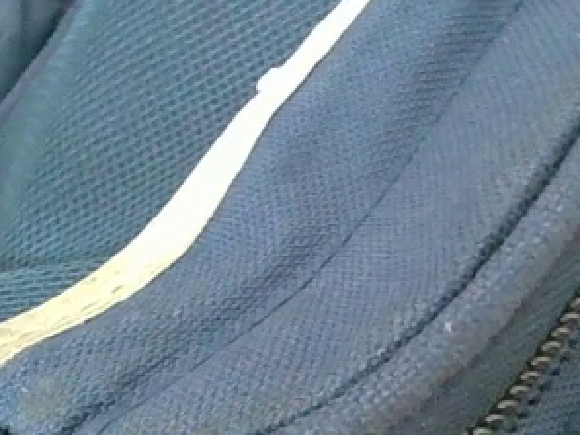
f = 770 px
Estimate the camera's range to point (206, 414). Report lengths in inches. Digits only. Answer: 2.7
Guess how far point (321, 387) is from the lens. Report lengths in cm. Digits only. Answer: 6.7
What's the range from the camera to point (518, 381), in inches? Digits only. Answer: 3.0
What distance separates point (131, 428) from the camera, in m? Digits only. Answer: 0.070
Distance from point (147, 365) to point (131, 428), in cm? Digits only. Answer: 0.8
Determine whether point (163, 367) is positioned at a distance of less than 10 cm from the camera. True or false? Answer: True
